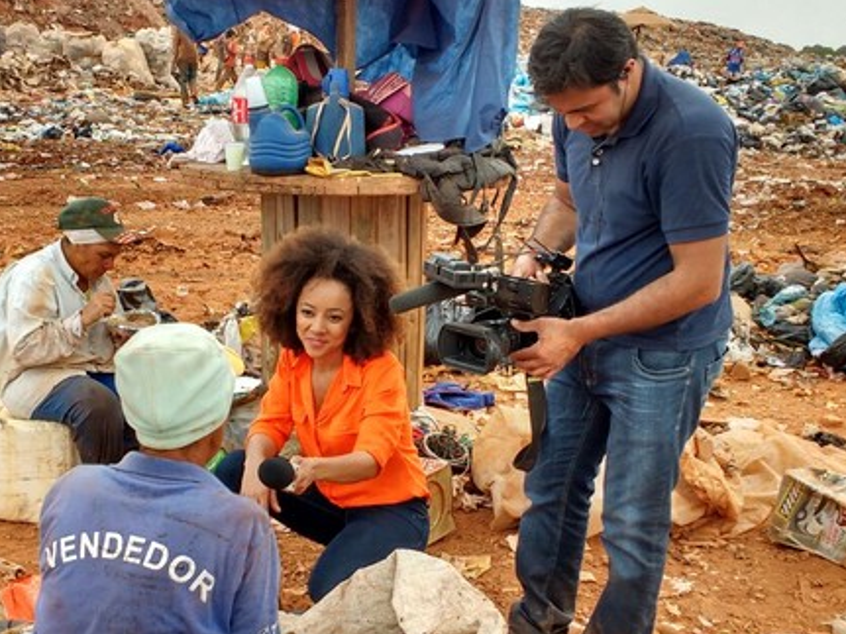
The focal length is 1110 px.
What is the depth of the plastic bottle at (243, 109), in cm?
530.5
